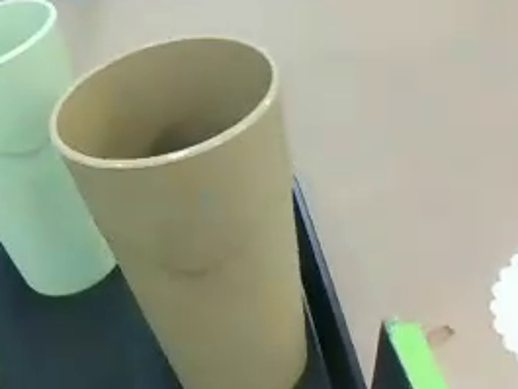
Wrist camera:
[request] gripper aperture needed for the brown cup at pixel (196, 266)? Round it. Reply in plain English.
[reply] 3 inches
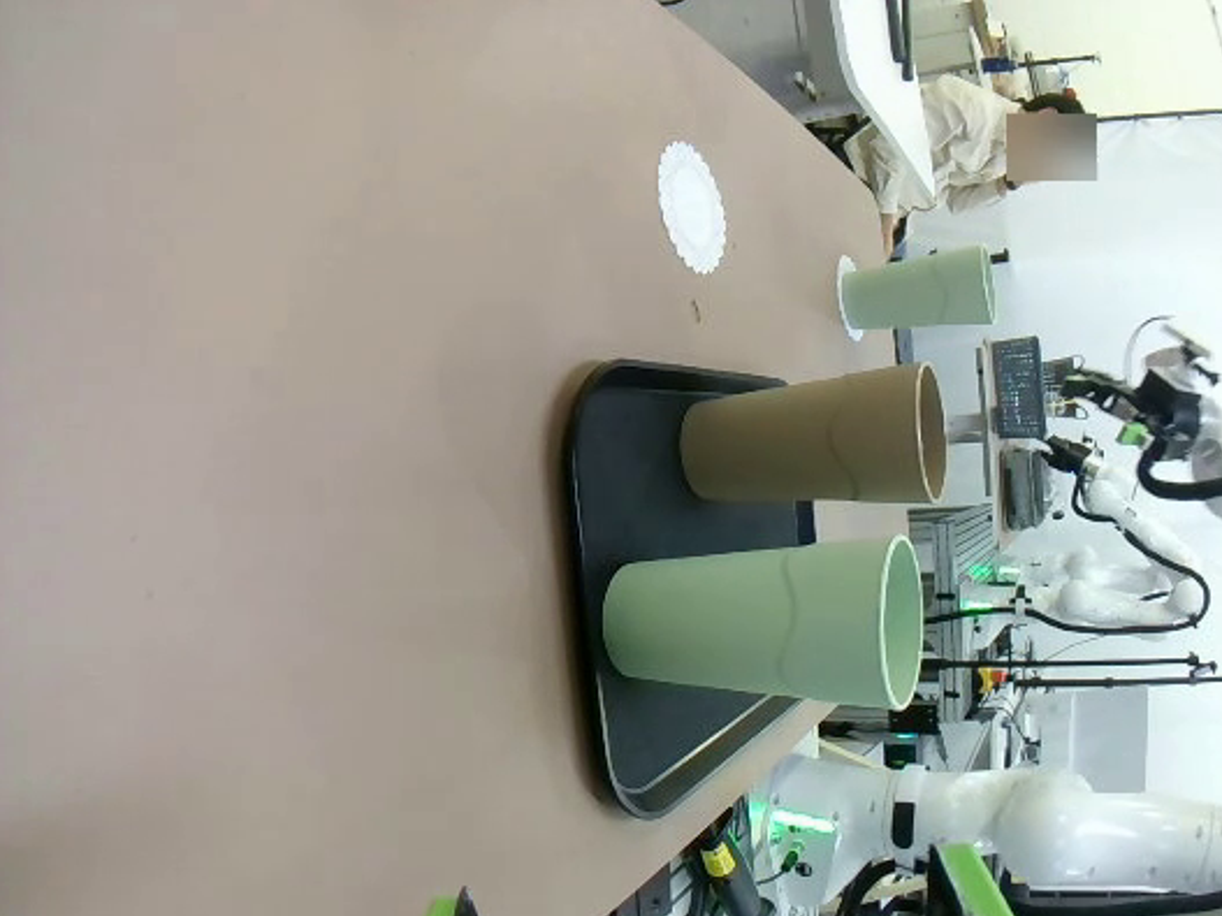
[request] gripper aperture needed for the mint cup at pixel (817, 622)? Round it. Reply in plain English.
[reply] 3 inches
